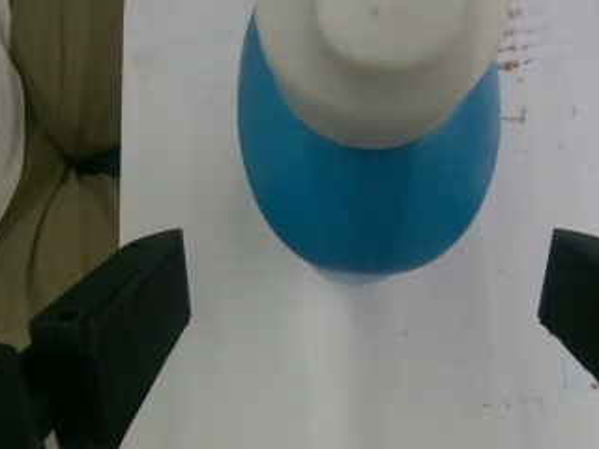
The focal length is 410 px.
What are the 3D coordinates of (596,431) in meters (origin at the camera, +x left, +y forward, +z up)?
(-0.160, 0.208, -0.112)

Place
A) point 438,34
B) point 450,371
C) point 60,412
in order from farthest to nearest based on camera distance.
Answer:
point 450,371
point 60,412
point 438,34

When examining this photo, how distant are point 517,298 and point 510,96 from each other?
12.0 centimetres

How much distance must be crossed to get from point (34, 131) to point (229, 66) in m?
0.238

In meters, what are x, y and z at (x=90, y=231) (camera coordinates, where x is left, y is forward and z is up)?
(0.180, 0.364, -0.006)

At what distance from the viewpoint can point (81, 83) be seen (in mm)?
395

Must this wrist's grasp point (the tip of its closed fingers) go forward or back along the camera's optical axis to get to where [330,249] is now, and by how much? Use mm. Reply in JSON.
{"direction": "back", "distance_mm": 35}

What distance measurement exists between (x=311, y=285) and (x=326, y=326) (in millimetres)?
25

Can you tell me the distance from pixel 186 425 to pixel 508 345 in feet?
0.609

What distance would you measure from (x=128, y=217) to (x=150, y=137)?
0.051m

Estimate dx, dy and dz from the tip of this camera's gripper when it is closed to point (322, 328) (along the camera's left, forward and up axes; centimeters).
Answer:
(0.2, 12.0, -5.3)

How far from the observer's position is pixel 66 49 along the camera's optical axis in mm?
382

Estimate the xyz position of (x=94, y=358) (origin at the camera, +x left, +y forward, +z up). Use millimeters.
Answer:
(31, 64, -20)

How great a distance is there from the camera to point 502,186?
0.231 meters

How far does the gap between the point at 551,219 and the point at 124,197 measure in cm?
25.3

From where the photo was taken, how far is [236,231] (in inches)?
9.60

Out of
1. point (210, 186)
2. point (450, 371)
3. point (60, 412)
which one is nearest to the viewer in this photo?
point (60, 412)

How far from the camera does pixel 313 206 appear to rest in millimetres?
72

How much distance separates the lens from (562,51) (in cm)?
23.7

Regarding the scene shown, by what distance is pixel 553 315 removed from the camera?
0.293 feet

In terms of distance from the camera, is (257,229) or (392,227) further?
(257,229)

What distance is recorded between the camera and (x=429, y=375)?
221 mm

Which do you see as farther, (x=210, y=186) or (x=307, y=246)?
(x=210, y=186)

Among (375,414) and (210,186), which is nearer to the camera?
(375,414)

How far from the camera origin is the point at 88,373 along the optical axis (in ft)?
0.209

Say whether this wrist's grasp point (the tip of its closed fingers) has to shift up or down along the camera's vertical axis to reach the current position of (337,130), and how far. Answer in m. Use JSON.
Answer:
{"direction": "up", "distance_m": 0.020}

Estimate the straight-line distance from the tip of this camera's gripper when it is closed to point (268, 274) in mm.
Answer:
133
